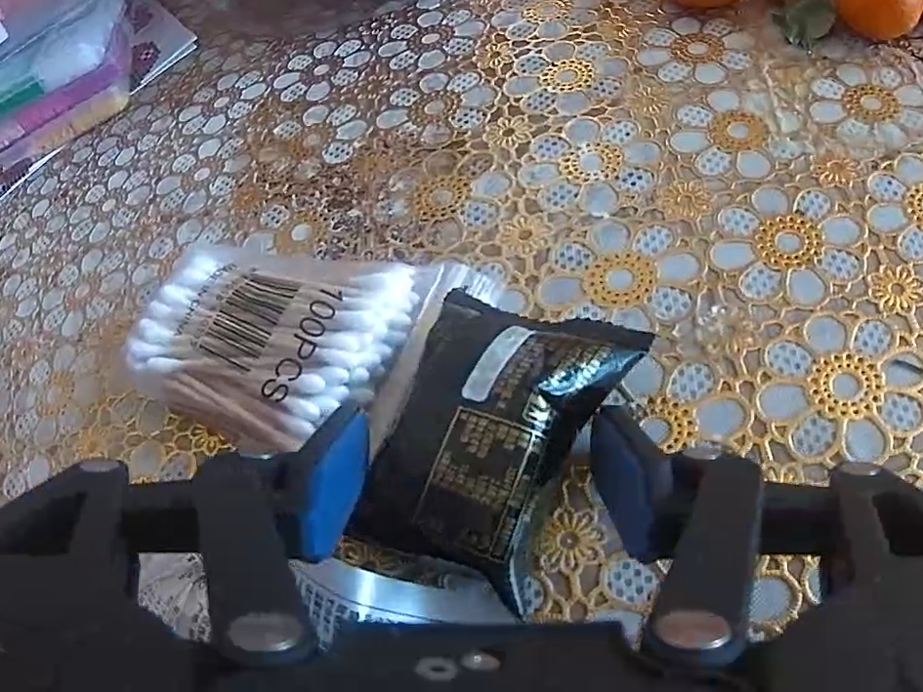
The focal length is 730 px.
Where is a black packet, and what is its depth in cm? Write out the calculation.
Position in the image: (506, 388)
Edge pixels: (410, 390), (562, 462)
Span in pixels = √((562 − 410)² + (462 − 390)²) = 168 px
Actual span ≈ 3.8 cm
Distance from the camera = focal length × actual span ÷ span in pixels = 730 × 3.8 ÷ 168 = 16.5 cm
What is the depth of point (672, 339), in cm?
18.3
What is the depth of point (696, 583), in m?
0.064
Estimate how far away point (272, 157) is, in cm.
27.1
